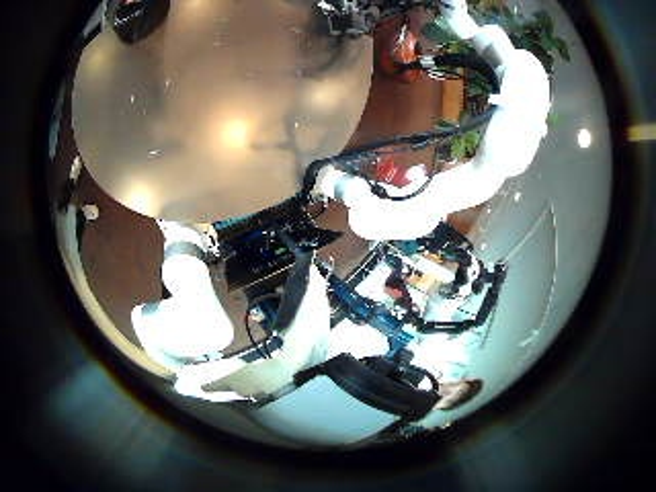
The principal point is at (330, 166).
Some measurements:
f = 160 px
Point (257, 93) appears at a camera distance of 28.8 cm.
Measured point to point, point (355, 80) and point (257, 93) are 33.0 cm apart.
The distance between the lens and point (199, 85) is 20.6 cm.
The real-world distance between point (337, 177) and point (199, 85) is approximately 42.3 cm.
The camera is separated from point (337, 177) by 48.5 cm.
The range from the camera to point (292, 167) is 39.7 cm.
